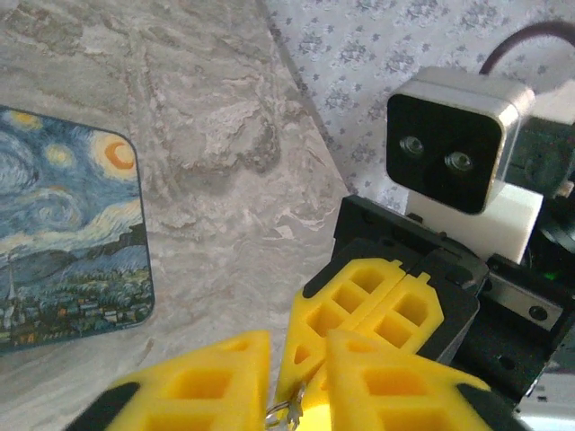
Tell me the distance from the viewpoint to the point at (x=77, y=324).
Answer: 7.2 inches.
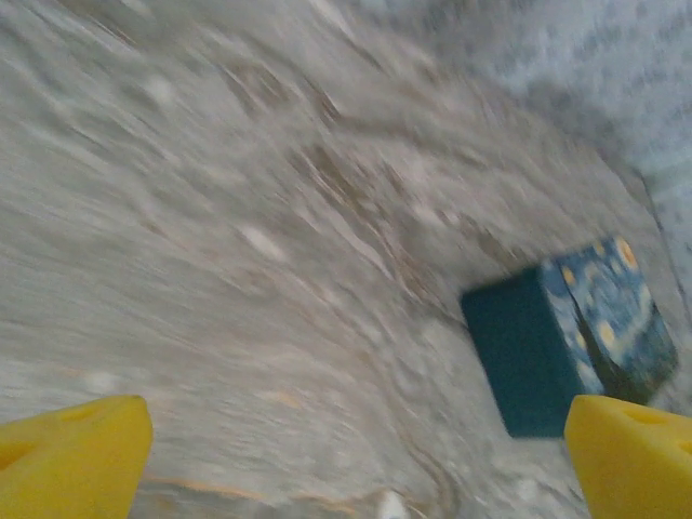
Tell me the distance from the viewpoint to the point at (x=557, y=20).
Answer: 17.4 inches.
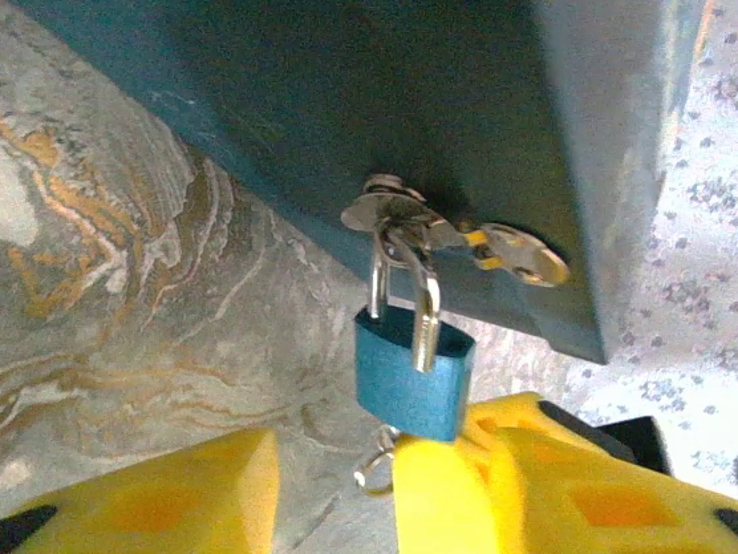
Tell me the distance from the viewpoint to the point at (x=40, y=359).
Answer: 3.4 inches.
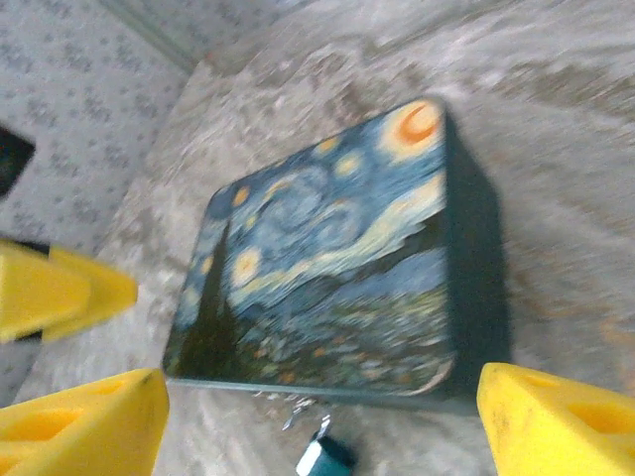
Tell me the distance from the viewpoint to the point at (x=424, y=359).
Answer: 4.8 inches.
